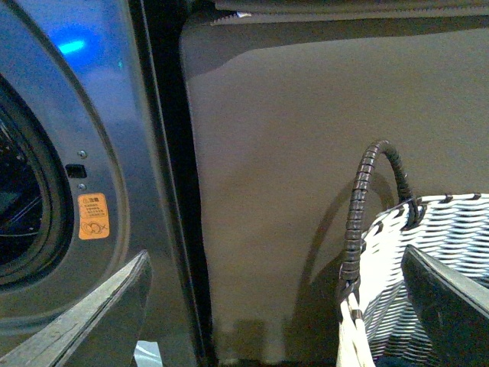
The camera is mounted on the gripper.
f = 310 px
Operator: The gripper needs to line up with the white woven basket located at [435, 222]; what side-to-side move does that take?
Robot: For the white woven basket located at [435, 222]: 20.3 cm right.
Operator: How far forward of the tool tip is the white woven basket located at [435, 222], along the tool axis?
Robot: 19.5 cm forward.
